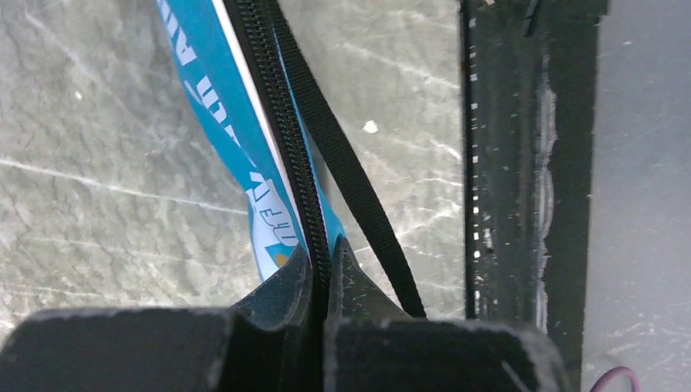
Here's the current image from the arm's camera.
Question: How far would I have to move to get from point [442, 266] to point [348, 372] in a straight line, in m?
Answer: 0.291 m

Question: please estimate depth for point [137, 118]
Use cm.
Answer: 22.7 cm

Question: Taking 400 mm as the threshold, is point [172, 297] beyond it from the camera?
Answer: no

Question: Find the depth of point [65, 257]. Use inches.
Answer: 9.1 in

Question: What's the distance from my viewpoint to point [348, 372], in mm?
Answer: 31 mm

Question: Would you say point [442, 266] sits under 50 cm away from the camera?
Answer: yes

